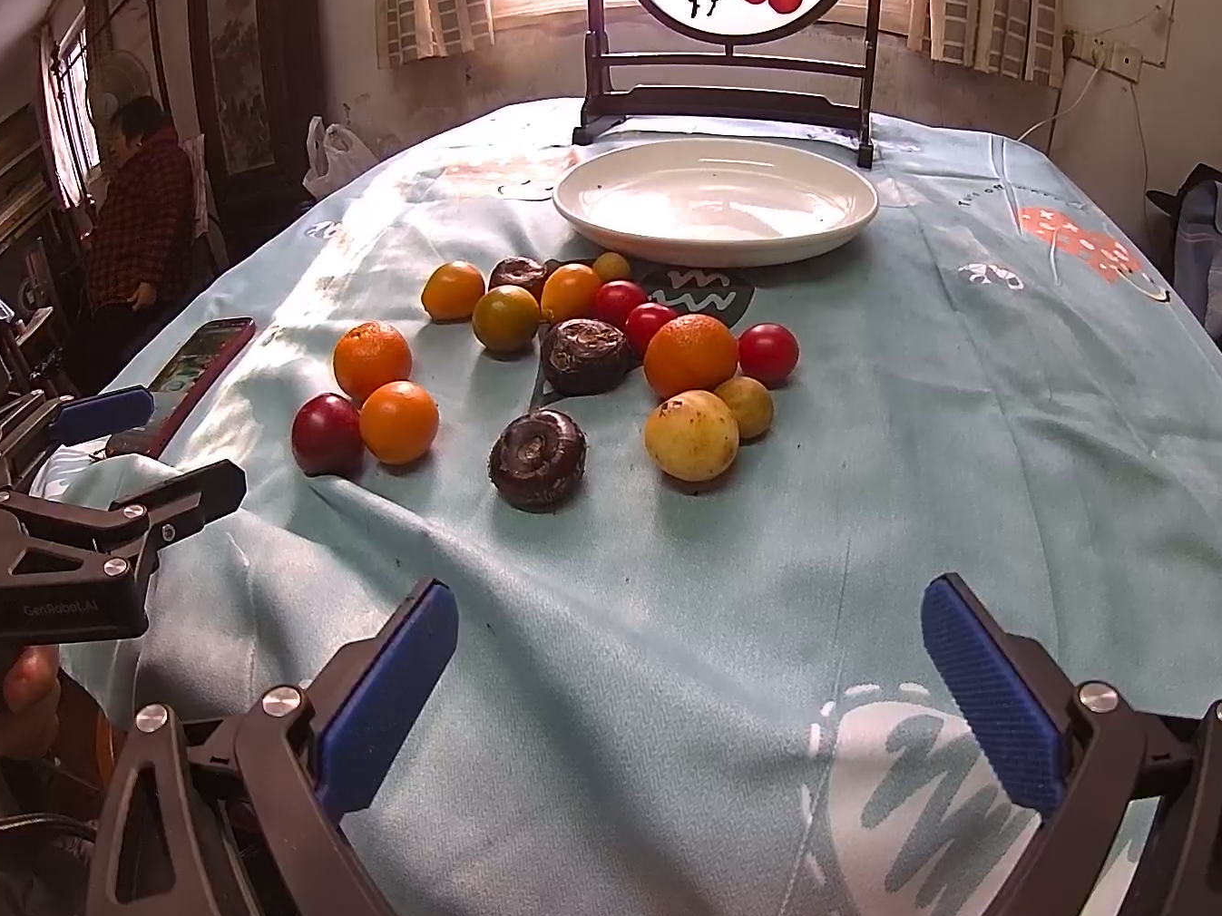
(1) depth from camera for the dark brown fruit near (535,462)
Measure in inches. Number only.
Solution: 8.6
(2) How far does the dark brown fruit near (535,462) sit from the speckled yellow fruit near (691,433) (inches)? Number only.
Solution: 2.5
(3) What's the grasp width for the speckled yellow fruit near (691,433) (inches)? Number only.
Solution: 1.4
